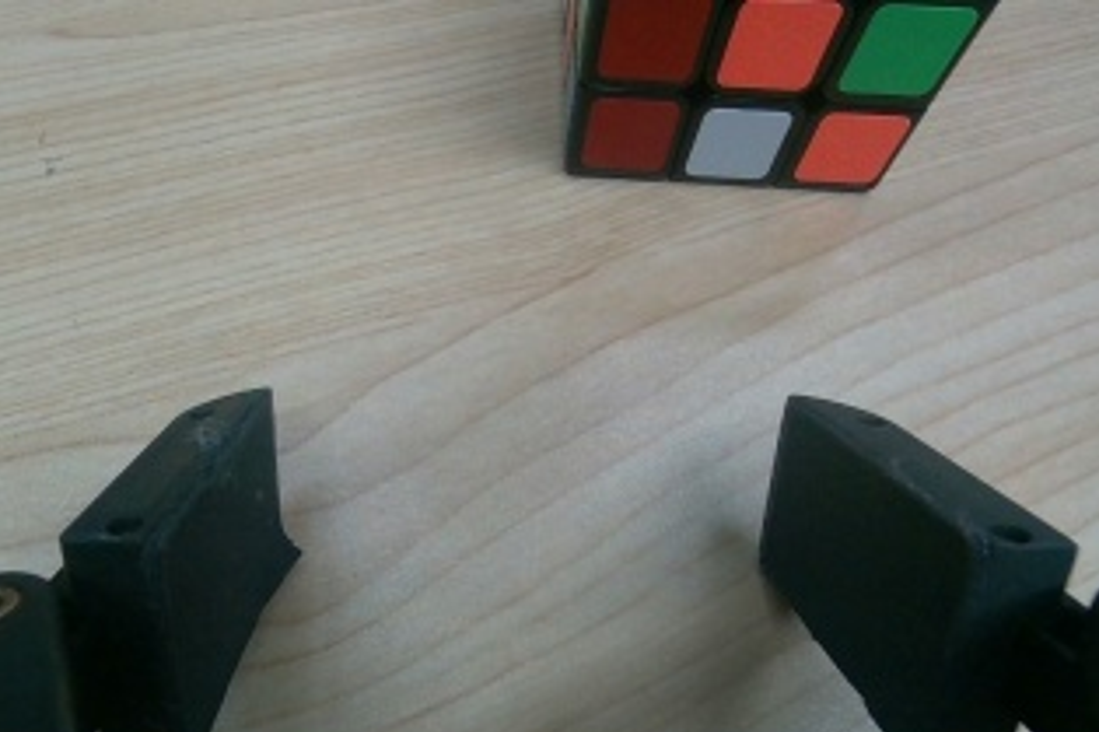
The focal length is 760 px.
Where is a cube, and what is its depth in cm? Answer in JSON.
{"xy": [764, 89], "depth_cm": 11.8}
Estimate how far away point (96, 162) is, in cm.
13.8
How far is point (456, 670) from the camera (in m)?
0.097
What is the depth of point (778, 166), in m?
0.130
